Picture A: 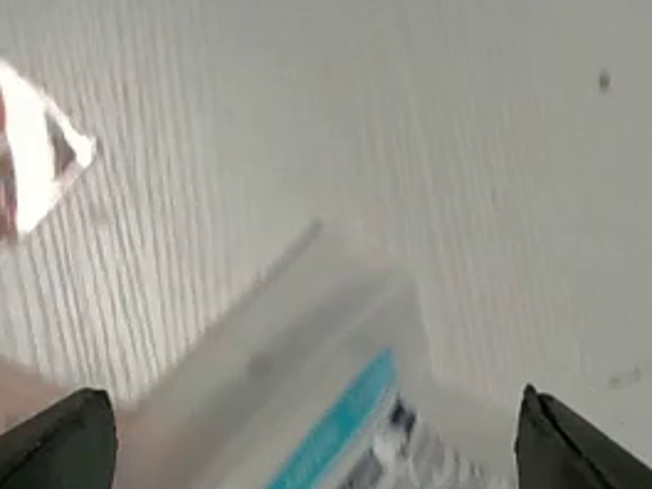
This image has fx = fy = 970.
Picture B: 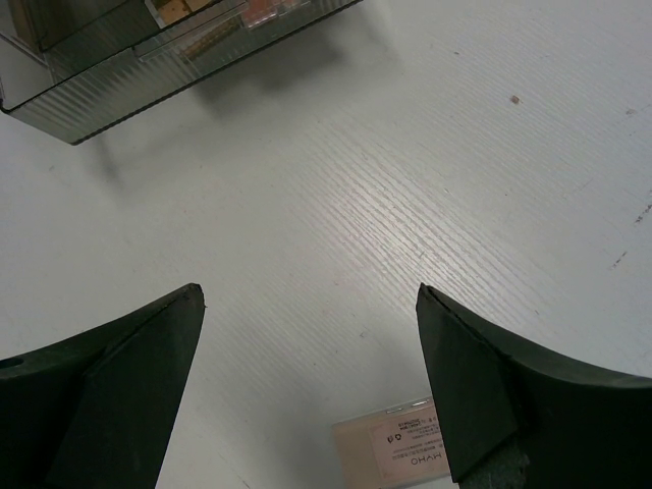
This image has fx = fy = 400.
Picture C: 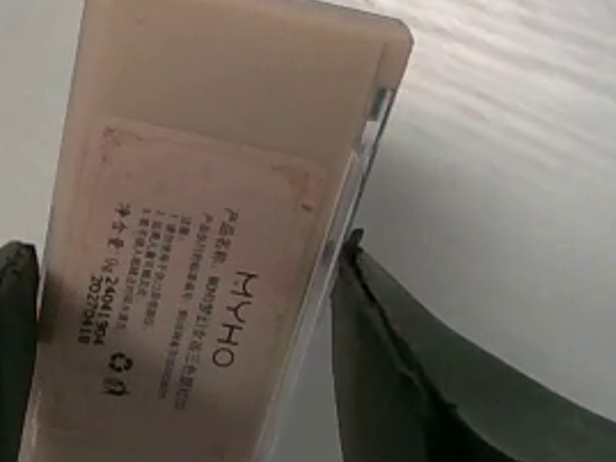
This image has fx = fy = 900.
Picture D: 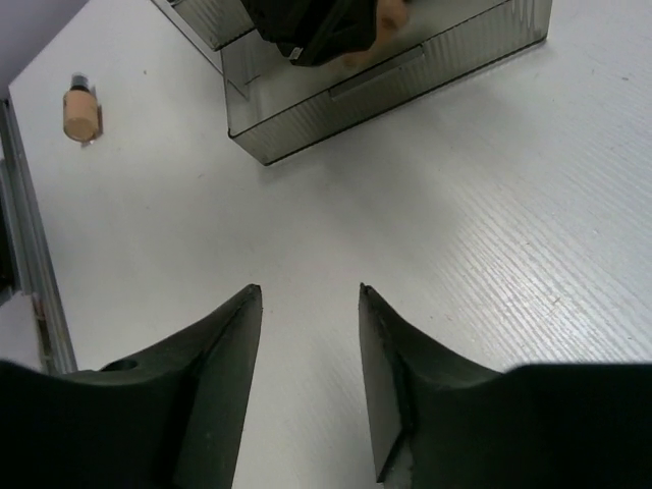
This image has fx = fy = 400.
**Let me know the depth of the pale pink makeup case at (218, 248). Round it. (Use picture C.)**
13 centimetres, roughly.

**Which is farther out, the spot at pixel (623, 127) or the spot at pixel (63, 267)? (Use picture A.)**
the spot at pixel (623, 127)

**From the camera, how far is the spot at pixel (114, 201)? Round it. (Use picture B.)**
Looks like 33 centimetres.

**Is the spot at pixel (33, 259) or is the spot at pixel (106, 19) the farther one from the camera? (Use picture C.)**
That's the spot at pixel (33, 259).

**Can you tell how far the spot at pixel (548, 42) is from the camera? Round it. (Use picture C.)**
Depth: 25 centimetres.

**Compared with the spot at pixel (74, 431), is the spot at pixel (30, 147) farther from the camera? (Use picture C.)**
Yes.

